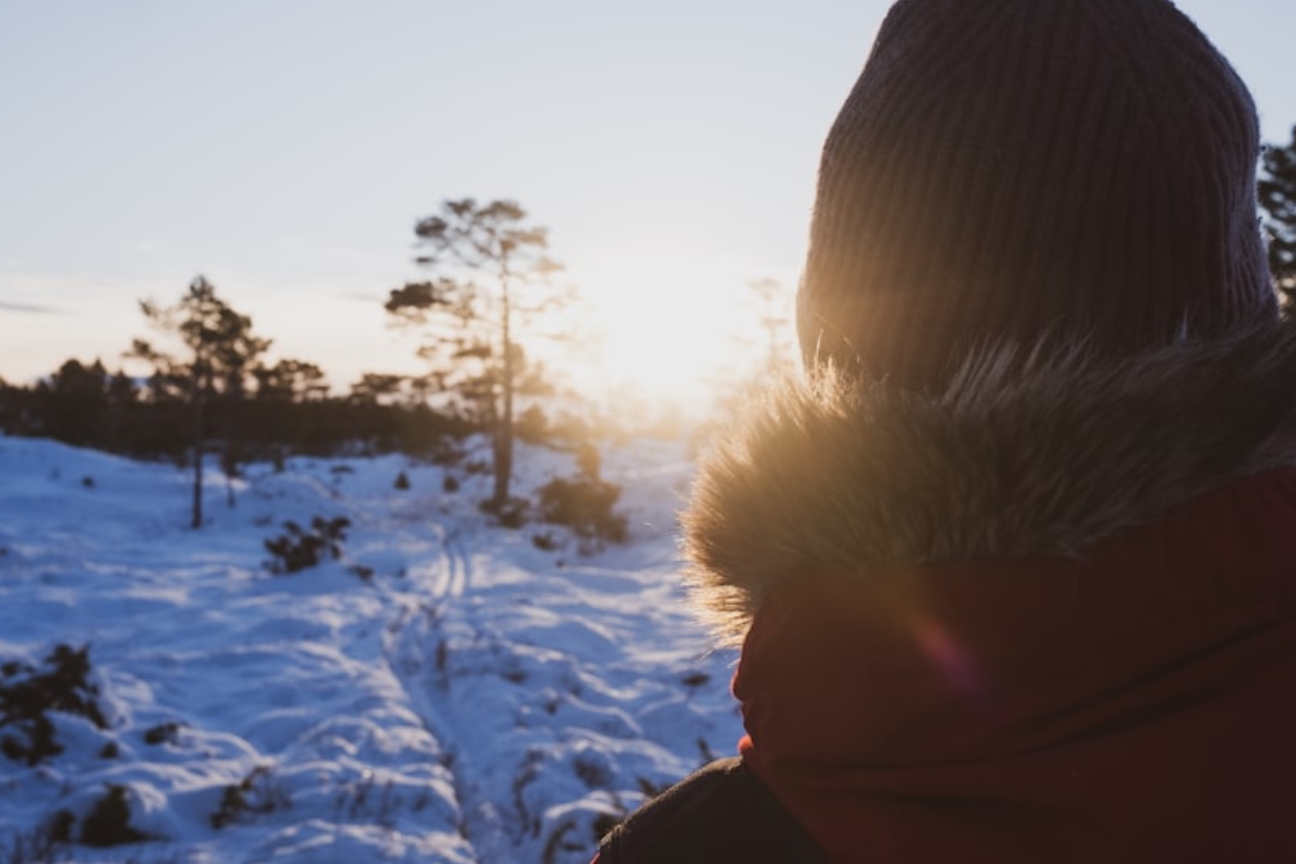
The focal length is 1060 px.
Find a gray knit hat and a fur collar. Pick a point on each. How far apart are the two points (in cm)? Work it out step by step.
Gray knit hat: at (1034, 176), depth ≈ 48.2 cm
Fur collar: at (1000, 458), depth ≈ 40.8 cm
Gap across the image ≈ 13.1 cm
Depth gap = 48.2 - 40.8 = 7.4 cm
Distance = √(gap across the image² + depth gap²) = √(13.1² + 7.4²) = 15.0 cm
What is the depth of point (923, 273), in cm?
50.0
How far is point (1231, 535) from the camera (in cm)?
38.2
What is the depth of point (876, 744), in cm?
38.8
